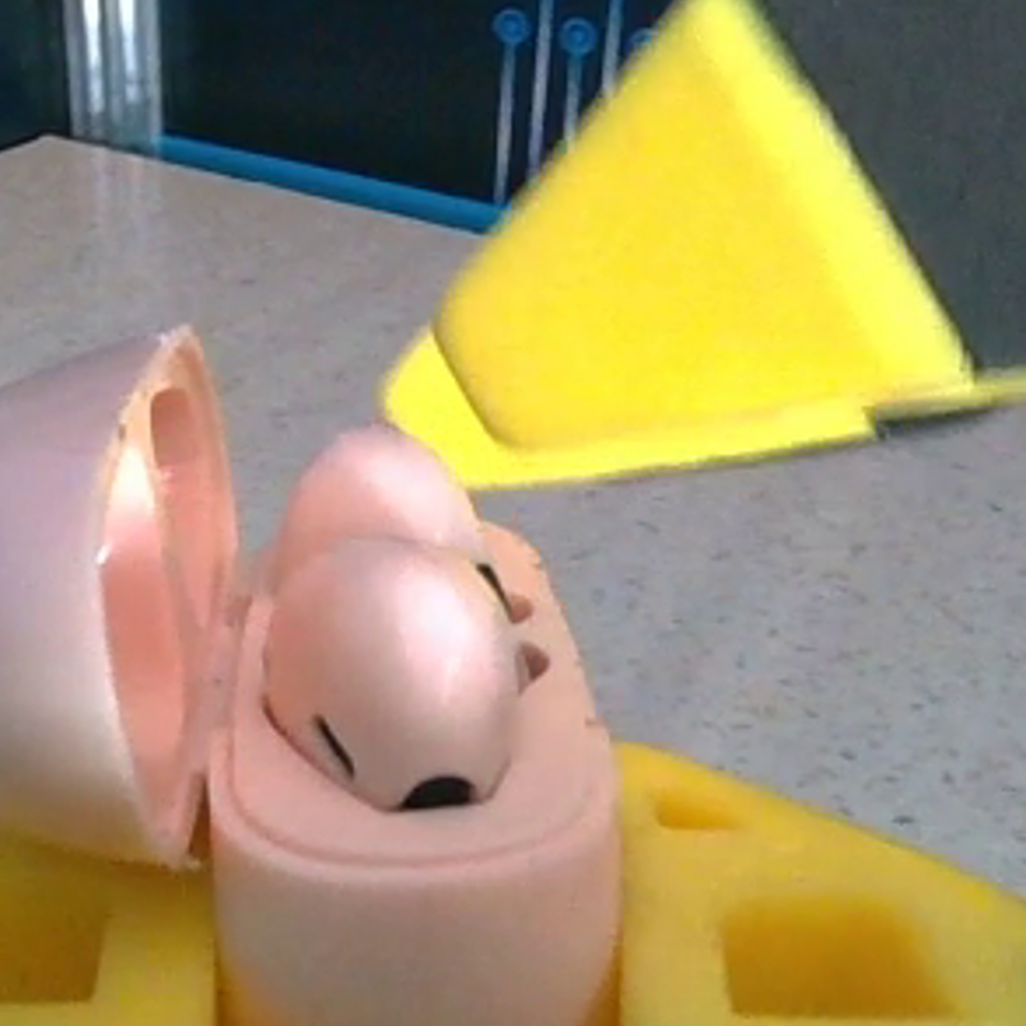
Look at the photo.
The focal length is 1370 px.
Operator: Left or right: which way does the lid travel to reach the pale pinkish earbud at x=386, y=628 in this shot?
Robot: Right.
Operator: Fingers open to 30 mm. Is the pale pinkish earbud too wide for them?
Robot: Nope.
